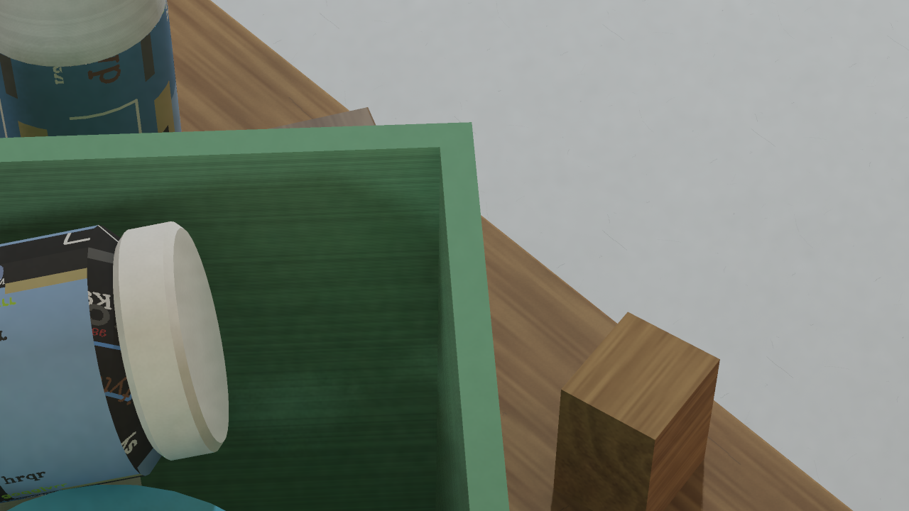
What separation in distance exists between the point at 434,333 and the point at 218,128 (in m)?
0.22

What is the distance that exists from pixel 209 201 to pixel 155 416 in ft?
0.28

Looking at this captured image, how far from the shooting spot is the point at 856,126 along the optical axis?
6.661ft

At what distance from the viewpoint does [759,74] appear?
2077 mm

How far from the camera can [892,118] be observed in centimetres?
203.9

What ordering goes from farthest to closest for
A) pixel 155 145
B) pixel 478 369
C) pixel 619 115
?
1. pixel 619 115
2. pixel 155 145
3. pixel 478 369

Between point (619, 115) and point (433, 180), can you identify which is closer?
point (433, 180)

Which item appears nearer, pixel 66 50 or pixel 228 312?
pixel 228 312

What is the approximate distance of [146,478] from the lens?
67.9cm

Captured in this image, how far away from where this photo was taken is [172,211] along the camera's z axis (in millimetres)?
592

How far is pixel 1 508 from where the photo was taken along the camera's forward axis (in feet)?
2.00

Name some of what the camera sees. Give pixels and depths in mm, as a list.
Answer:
- block (634, 419): 670 mm

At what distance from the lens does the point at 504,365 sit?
2.463ft

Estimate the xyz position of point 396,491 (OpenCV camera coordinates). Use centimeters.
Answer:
(-1.8, 7.5, 69.2)

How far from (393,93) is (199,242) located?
145.8cm

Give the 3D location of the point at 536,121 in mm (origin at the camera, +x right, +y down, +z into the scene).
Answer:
(76, -125, 2030)

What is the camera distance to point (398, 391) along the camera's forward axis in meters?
0.66

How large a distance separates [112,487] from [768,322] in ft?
4.49
